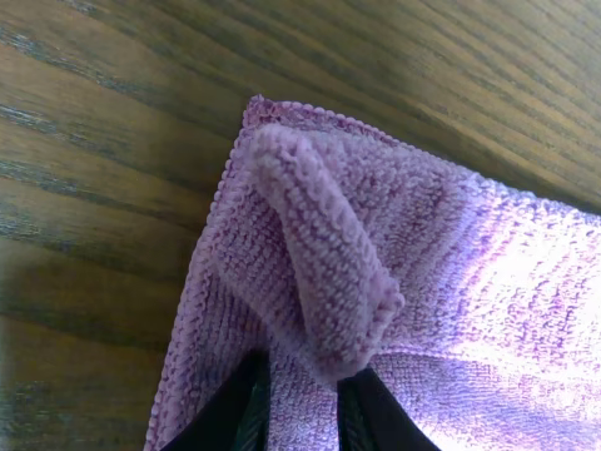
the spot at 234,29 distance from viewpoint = 0.090m
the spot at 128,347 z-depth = 0.086m
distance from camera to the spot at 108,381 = 0.085m
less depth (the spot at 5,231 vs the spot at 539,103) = the spot at 5,231
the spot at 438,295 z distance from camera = 0.116m
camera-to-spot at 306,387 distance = 0.101m
